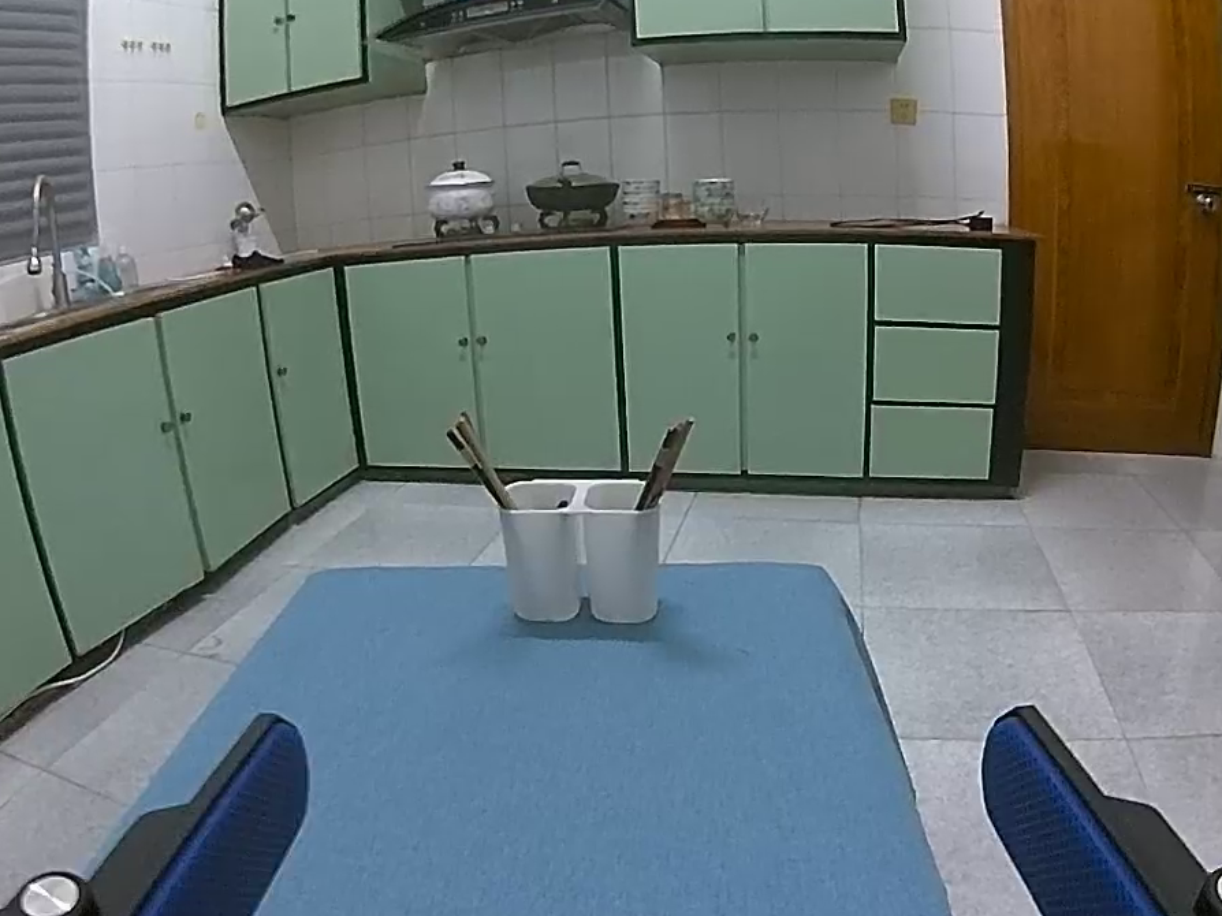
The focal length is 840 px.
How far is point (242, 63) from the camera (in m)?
2.522
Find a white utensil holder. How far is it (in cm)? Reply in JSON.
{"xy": [541, 540], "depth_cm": 78.3}
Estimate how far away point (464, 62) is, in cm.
281.8
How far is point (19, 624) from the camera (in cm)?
139.2
